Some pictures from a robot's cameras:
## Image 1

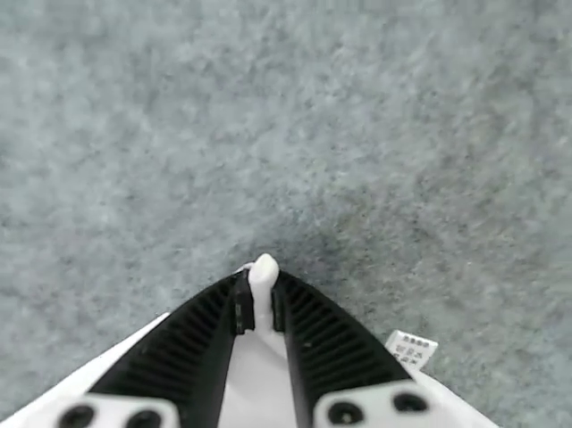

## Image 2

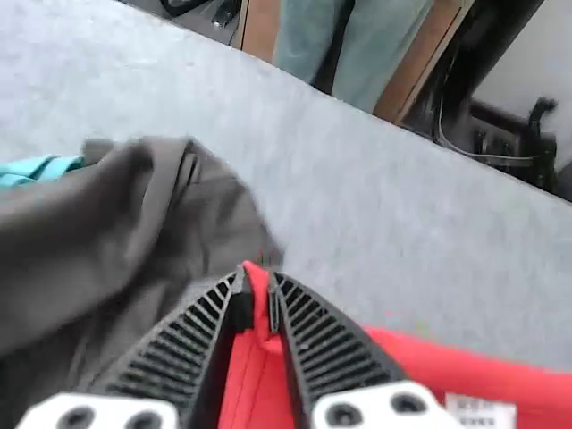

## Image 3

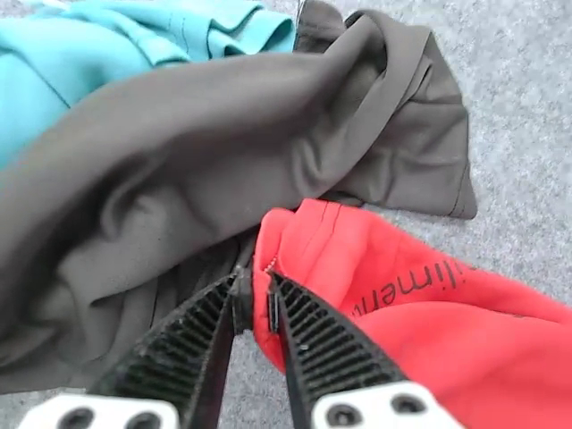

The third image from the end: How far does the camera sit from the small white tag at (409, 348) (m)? Approximately 0.129 m
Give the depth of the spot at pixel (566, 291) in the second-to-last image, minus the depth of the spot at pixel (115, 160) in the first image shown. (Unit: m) 0.269 m
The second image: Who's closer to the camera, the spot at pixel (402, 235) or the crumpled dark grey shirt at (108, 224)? The crumpled dark grey shirt at (108, 224)
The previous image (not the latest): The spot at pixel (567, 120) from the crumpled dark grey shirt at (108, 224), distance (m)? Approximately 1.612 m
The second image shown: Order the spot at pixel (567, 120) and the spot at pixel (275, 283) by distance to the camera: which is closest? The spot at pixel (275, 283)
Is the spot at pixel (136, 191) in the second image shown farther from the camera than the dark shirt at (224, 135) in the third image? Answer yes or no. Yes
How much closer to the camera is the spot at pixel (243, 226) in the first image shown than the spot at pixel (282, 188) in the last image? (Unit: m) 0.089 m
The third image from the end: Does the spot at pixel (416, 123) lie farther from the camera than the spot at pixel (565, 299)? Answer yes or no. No
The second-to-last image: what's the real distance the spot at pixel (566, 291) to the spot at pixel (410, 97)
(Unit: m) Approximately 0.781 m
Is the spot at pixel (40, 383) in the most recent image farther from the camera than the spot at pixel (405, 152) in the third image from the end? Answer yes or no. Yes
